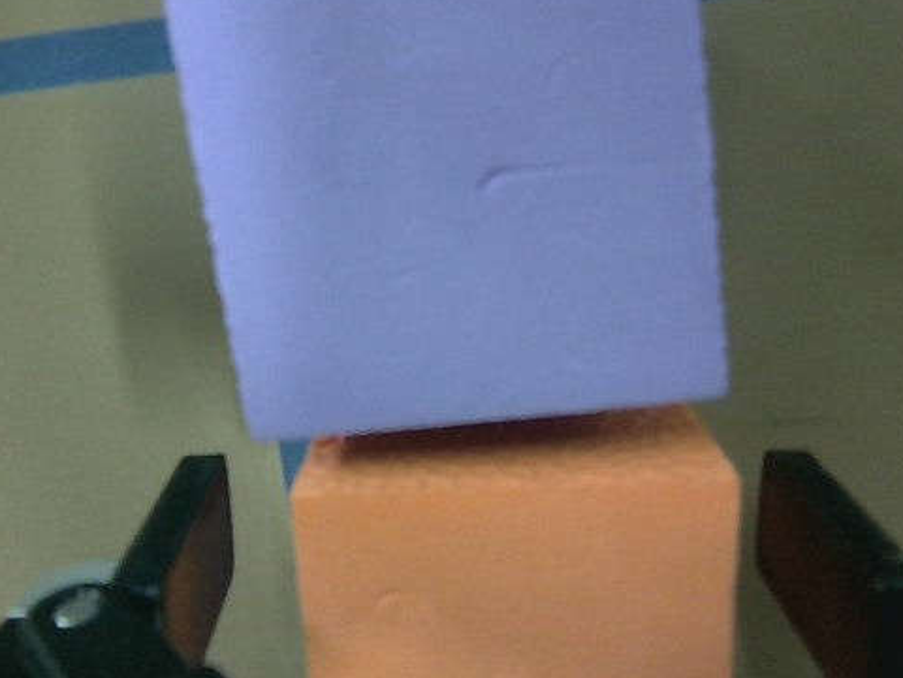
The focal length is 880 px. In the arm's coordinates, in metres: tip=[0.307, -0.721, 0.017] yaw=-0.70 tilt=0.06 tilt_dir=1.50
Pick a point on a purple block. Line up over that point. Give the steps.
Purple block: pixel (450, 142)
Where the gripper would land: (494, 470)
Gap right in the picture ≈ -0.006 m
Gap up in the picture ≈ 0.060 m
Picture right, in the arm's axes = (cos(yaw), sin(yaw)) = (cos(-0.70), sin(-0.70)) = (0.765, -0.644)
Picture up, in the arm's axes = (-sin(yaw), cos(yaw)) = (0.644, 0.765)
Move = gap right × picture right + gap up × picture up = -0.006 × (0.765, -0.644) + 0.060 × (0.644, 0.765) = (0.034, 0.050) m
New position = tip + move = (0.307, -0.721) + (0.034, 0.050) = (0.341, -0.671) m
Length of the move = √(0.034² + 0.050²) = 0.060 m
Lined up before the move (within 0.02 m)? 0.060 ≥ 0.02, so no
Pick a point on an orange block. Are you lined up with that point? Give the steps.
Orange block: pixel (531, 565)
Where the gripper would land: (494, 470)
Gap right in the picture ≈ 0.005 m
Gap up in the picture ≈ 0.005 m (measured parallel to the ground, though from here the point appears below the landing spot)
Picture right, in the arm's axes = (cos(yaw), sin(yaw)) = (cos(-0.70), sin(-0.70)) = (0.765, -0.644)
Picture up, in the arm's axes = (-sin(yaw), cos(yaw)) = (0.644, 0.765)
Move = gap right × picture right + gap up × picture up = 0.005 × (0.765, -0.644) + 0.005 × (0.644, 0.765) = (0.007, 0.001) m
New position = tip + move = (0.307, -0.721) + (0.007, 0.001) = (0.314, -0.720) m
Length of the move = √(0.007² + 0.001²) = 0.007 m
Lined up (within 0.02 m)? 0.007 < 0.02, so yes
